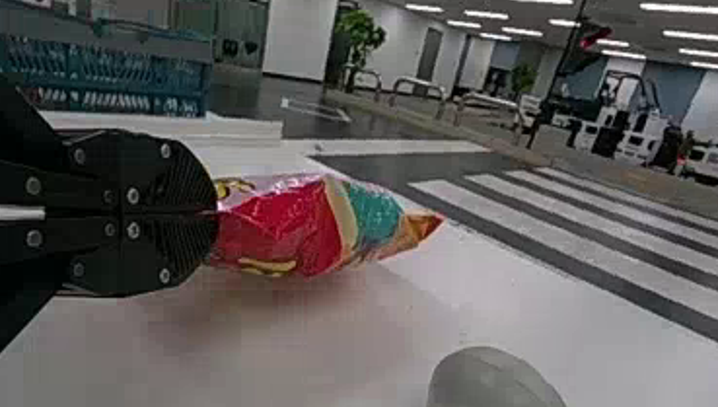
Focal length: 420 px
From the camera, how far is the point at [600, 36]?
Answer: 18.3 ft
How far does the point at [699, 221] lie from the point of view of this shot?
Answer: 15.2 ft
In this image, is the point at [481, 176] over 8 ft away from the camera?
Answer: Yes
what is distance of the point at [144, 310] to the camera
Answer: 0.9 ft
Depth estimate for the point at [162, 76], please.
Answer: 2.2 ft
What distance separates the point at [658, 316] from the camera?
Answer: 7.2 ft
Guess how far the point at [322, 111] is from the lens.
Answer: 21.8 ft
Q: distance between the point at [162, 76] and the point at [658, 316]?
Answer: 8.3 ft
